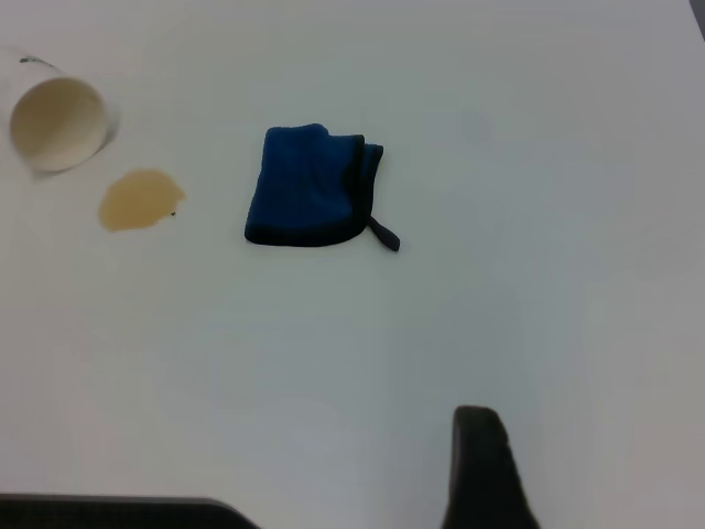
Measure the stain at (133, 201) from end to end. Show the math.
Physical span ≈ 7.1 cm
Edge pixels: (100, 218), (174, 182)
Span in the image = √((174 - 100)² + (218 - 182)²) = 82 px
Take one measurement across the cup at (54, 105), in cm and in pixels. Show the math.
Physical span ≈ 9.2 cm
Edge pixels: (54, 67), (54, 170)
Span in the image = 170 - 67 = 103 px
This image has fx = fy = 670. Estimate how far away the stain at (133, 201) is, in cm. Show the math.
Depth = focal length × physical span / span in the image = 670 × 7.1 / 82 = 58.0 cm
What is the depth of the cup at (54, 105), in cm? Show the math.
Depth = focal length × physical span / span in the image = 670 × 9.2 / 103 = 59.8 cm
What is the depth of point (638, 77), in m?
0.653
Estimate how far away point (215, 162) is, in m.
0.620
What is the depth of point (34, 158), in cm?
61.7
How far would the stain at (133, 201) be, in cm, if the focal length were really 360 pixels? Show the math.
Depth = focal length × physical span / span in the image = 360 × 7.1 / 82 = 31.2 cm
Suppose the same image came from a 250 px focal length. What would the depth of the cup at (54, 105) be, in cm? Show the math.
Depth = focal length × physical span / span in the image = 250 × 9.2 / 103 = 22.3 cm
